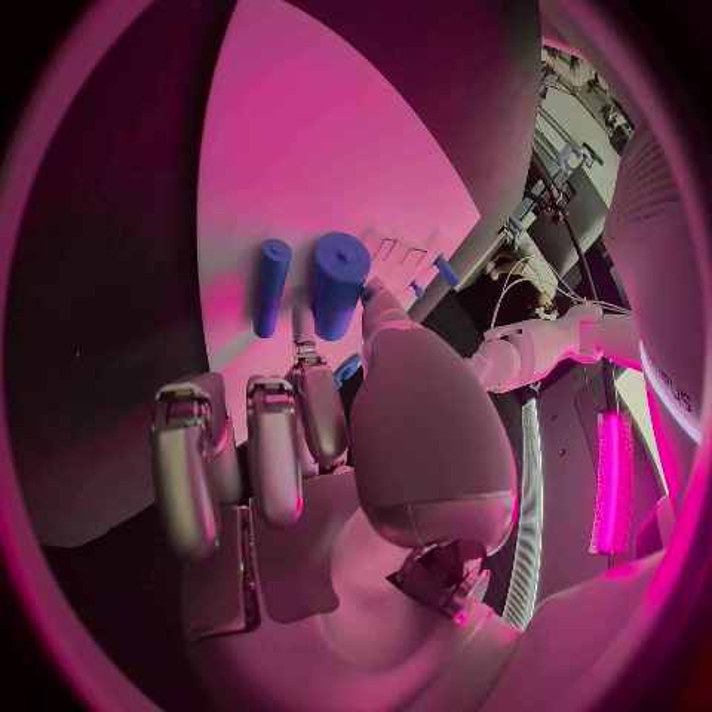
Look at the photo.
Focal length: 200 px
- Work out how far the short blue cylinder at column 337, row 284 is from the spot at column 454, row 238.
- 24.1 centimetres
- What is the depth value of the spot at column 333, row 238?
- 10.7 centimetres
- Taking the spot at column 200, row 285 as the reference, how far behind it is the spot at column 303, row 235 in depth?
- 2.2 centimetres
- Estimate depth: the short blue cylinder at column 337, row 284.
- 10.4 centimetres
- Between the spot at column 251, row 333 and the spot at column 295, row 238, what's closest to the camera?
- the spot at column 295, row 238
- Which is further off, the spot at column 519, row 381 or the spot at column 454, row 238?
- the spot at column 519, row 381
